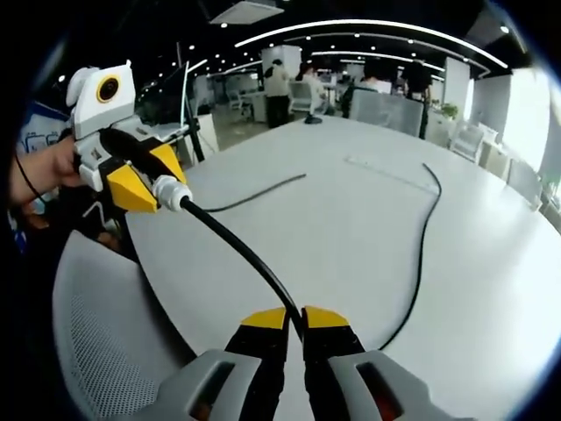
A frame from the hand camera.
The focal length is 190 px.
Q1. What distance is the tabletop at pixel [351, 210] from the camera at? (in centimeters) No need to be exact.
A1. The tabletop at pixel [351, 210] appears at a camera distance of 36 cm.

Q2. Can you tell how far the point at [247, 96] is from the camera? (in centimeters) No need to be exact.
A2. The distance between the lens and the point at [247, 96] is 371 cm.

Q3. I need to know: is the point at [222, 195] nearer the camera than the point at [287, 300] is?
A3. no

